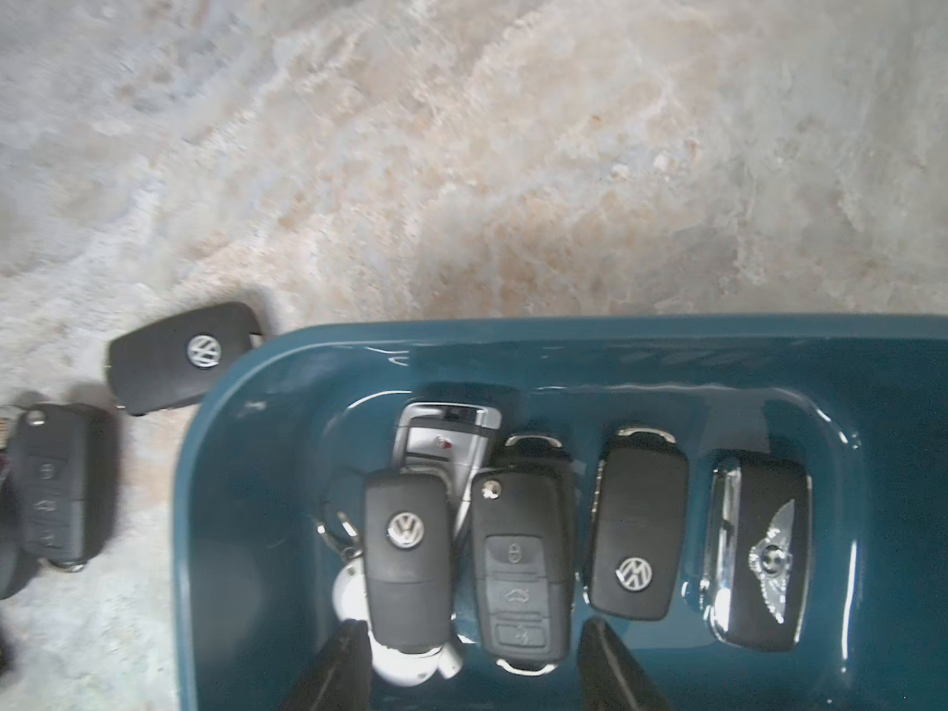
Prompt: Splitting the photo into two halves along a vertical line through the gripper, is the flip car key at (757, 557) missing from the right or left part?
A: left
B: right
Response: A

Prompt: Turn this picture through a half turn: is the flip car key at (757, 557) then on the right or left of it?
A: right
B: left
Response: B

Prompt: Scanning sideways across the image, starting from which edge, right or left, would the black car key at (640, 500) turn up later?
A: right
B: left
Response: B

